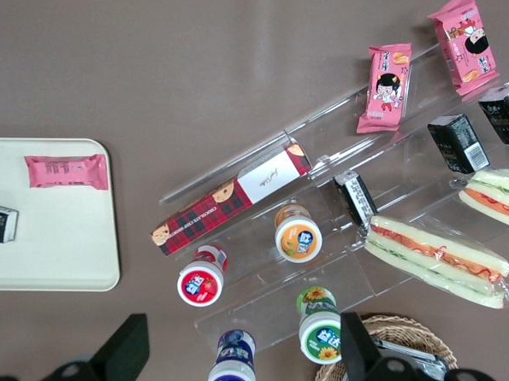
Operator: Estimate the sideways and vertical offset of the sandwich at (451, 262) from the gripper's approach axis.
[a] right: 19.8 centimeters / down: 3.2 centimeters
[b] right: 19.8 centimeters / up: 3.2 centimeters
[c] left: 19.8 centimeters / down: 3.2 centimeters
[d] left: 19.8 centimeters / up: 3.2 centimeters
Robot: [a]
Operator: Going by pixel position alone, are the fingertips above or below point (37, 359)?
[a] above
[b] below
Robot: [a]
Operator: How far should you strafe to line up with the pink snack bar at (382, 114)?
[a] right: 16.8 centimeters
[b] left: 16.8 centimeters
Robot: [a]
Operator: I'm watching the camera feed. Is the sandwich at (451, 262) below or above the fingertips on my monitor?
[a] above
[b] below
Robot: [a]
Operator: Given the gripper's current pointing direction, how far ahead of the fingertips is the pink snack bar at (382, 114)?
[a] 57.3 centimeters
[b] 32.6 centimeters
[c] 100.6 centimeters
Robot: [b]
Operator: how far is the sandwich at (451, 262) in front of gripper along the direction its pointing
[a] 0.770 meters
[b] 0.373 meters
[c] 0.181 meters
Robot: [c]
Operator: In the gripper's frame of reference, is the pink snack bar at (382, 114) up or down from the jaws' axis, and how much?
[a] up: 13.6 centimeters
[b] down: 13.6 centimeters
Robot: [a]
